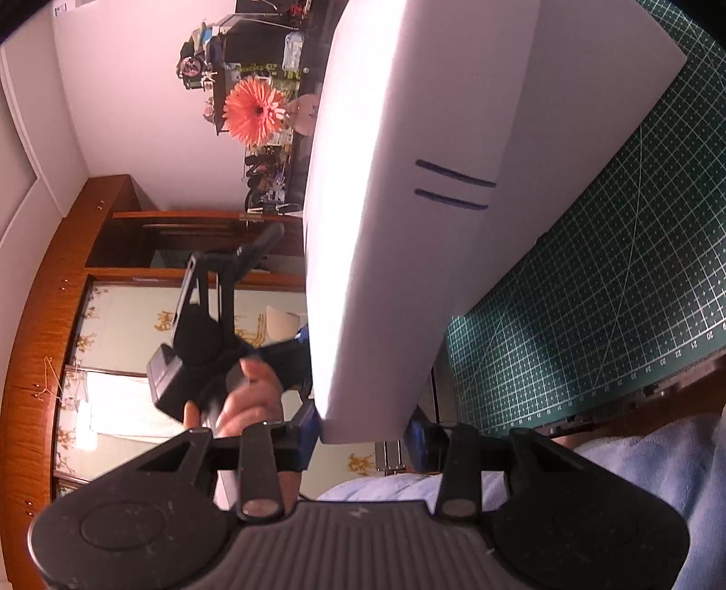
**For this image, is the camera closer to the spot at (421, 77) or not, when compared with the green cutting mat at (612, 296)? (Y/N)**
Y.

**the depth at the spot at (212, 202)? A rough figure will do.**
268 cm.

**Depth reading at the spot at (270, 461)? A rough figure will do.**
7 cm.

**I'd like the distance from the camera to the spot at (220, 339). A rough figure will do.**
27 cm.

